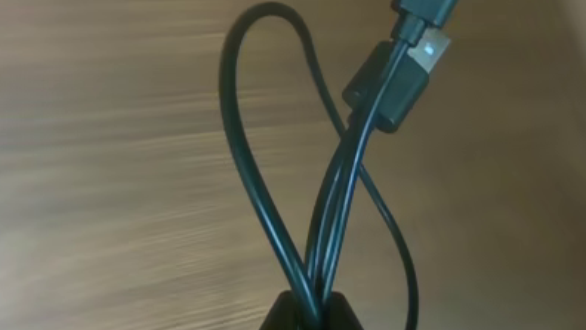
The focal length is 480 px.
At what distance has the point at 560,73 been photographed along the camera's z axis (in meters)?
0.433

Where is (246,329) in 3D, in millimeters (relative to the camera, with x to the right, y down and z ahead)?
(-29, 102, 308)

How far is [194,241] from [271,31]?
165 millimetres

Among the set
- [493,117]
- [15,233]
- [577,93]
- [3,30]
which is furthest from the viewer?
[577,93]

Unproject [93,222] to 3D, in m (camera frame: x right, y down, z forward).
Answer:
(-0.120, 0.035, 0.298)

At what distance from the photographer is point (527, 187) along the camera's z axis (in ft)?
1.290

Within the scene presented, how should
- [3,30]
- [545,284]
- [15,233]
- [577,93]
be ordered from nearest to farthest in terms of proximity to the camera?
[15,233]
[3,30]
[545,284]
[577,93]

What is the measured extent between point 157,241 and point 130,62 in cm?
12.2

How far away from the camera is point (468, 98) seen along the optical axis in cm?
39.8

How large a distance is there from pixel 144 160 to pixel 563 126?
14.04 inches

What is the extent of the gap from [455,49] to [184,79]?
232 millimetres

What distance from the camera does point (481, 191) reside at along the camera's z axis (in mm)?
380

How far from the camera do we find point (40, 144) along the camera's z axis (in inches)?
11.82

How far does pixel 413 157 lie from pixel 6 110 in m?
0.280

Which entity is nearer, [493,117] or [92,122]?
[92,122]

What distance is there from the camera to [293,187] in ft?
1.109

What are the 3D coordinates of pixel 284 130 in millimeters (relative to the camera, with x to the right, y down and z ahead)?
(-5, -25, 346)

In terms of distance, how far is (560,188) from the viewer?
0.403m

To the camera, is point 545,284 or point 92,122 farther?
point 545,284

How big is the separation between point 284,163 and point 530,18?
11.39 inches

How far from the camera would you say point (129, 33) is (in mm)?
331

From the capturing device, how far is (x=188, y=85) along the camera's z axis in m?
0.334

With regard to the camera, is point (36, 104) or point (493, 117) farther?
point (493, 117)
